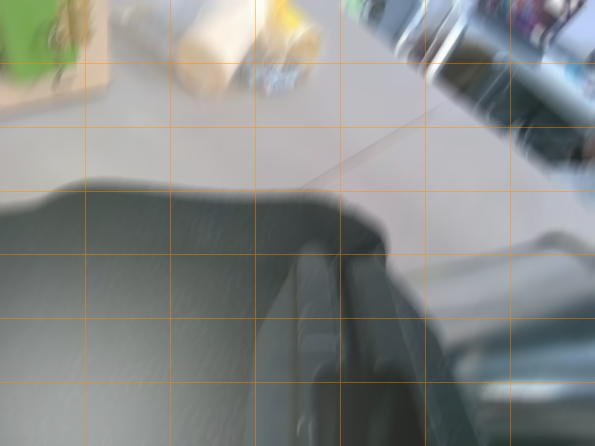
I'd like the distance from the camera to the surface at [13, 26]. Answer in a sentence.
It's 20 cm away.
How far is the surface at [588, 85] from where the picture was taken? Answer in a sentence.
That's 124 cm.
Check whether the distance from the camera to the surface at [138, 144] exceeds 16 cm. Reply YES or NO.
YES
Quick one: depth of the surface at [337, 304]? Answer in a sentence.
That's 7 cm.
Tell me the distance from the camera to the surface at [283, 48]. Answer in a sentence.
That's 37 cm.
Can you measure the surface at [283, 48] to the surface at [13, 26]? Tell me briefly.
Just about 23 cm.
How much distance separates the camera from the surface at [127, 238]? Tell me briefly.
About 12 cm from the camera.
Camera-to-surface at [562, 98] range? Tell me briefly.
Approximately 112 cm.
